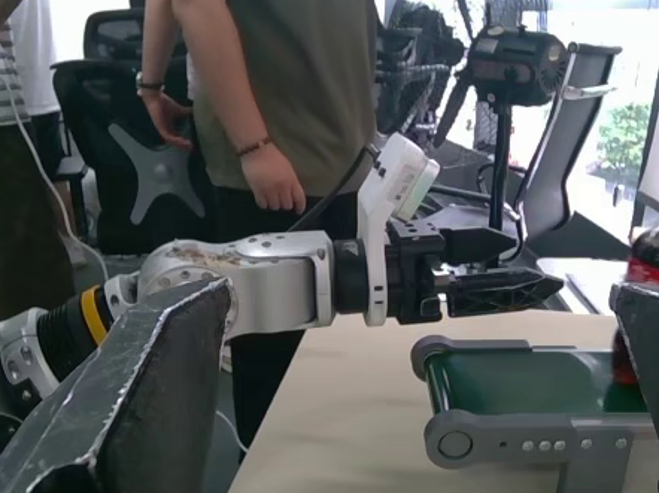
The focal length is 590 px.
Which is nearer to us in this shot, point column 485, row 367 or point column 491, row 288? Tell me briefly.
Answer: That would be point column 491, row 288.
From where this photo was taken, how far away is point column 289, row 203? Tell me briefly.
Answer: It's 91.7 centimeters away.
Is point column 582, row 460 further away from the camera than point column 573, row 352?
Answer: no
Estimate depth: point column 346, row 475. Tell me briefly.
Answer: 42.2 centimeters.
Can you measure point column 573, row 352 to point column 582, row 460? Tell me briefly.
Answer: I get 10.1 centimeters.
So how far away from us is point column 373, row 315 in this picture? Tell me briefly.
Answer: 35.9 centimeters from the camera.
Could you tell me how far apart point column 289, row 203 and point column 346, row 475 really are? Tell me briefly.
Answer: It comes to 55.1 centimeters.
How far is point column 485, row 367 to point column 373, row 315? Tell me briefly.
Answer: They're about 12.6 centimeters apart.
